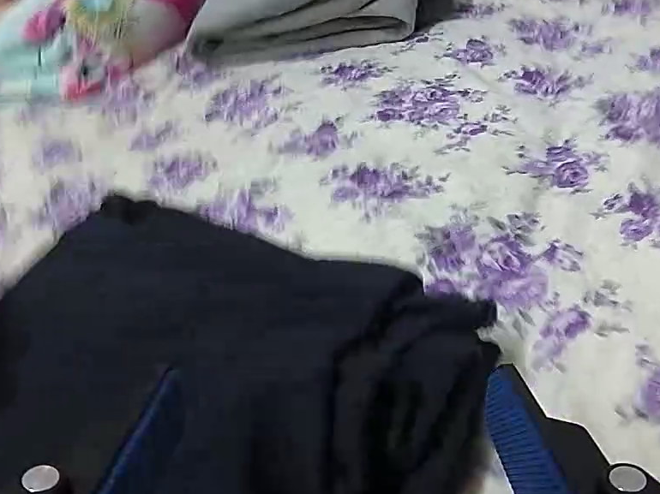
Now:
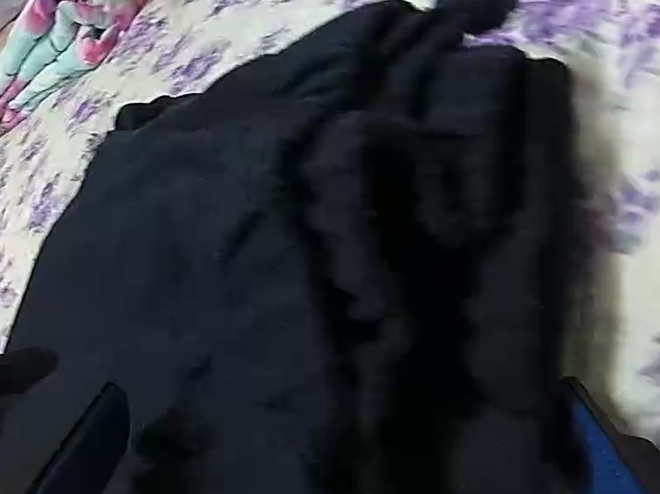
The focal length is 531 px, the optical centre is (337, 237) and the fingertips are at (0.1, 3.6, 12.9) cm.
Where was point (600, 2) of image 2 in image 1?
[539, 288]
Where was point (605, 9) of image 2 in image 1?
[540, 296]
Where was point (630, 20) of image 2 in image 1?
[555, 313]
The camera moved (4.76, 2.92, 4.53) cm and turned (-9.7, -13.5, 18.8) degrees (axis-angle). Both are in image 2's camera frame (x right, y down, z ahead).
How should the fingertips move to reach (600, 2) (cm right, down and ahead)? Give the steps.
Same point in image 1: (539, 288)
Lens distortion: too large to triangulate
Estimated depth ≈ 15.2 cm
Right of the camera ≈ 9.0 cm
Down from the camera ≈ -8.1 cm
From the fingertips = (right, down, depth) − fingertips = (9.0, -8.1, 15.2) − (0.1, 3.6, 12.9) = (8.9, -11.7, 2.3) cm
Between the fingers? no
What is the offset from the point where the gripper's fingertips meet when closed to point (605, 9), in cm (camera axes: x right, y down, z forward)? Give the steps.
Same point in image 1: (540, 296)
Lens distortion: too large to triangulate
Estimated depth ≈ 14.9 cm
Right of the camera ≈ 9.0 cm
Down from the camera ≈ -7.6 cm
From the fingertips = (right, down, depth) − fingertips = (9.0, -7.6, 14.9) − (0.1, 3.6, 12.9) = (8.9, -11.2, 2.0) cm
Between the fingers? no
